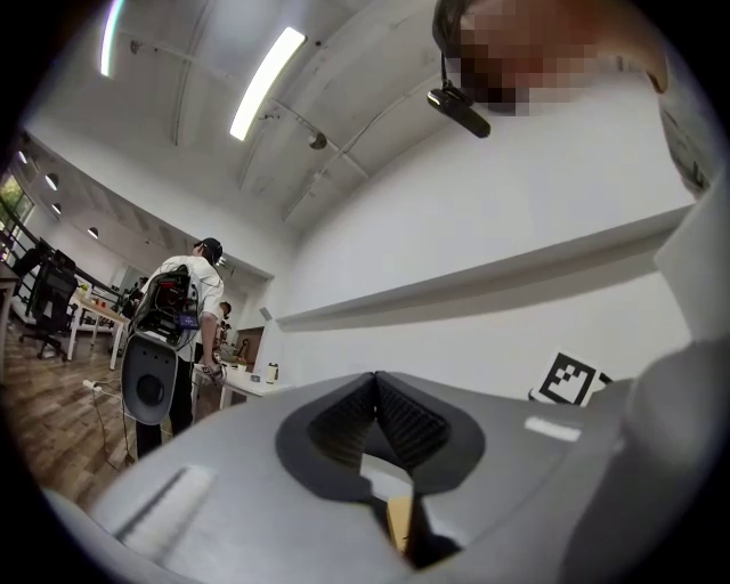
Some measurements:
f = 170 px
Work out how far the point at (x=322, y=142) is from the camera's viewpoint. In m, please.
Around 1.306 m.
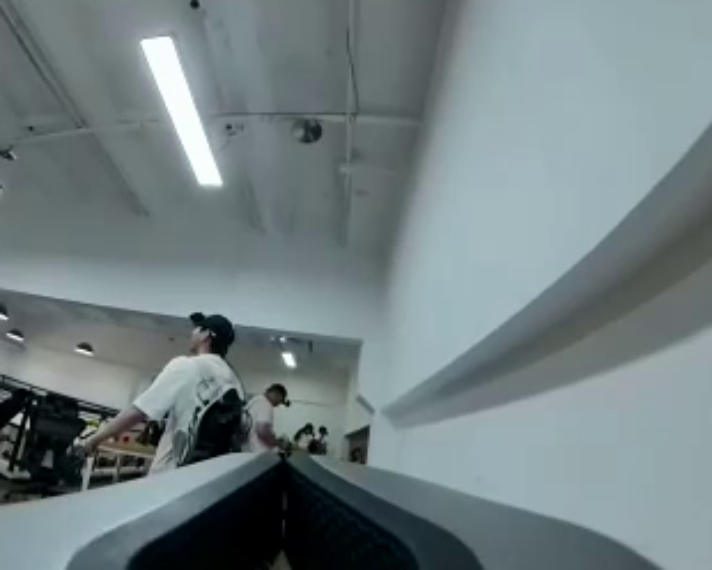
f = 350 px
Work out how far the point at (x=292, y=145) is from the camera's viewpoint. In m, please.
Around 2.553 m.
